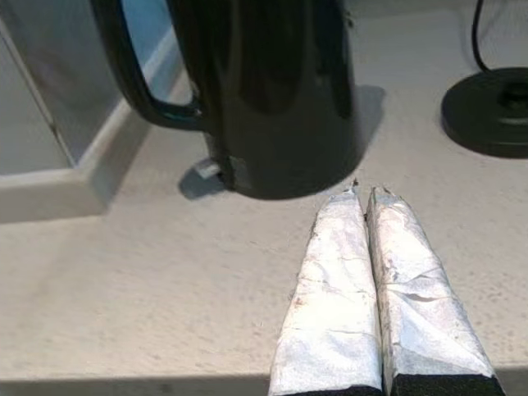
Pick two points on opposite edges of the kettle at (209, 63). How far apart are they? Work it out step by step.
Actual size ~ 16.9 cm
Edges: (115, 76), (347, 46)
Apparent size = sqrt((347 - 115)**2 + (76 - 46)**2) = 234 px
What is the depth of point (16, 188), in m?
0.479
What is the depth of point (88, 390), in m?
0.363
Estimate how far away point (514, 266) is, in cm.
37.0
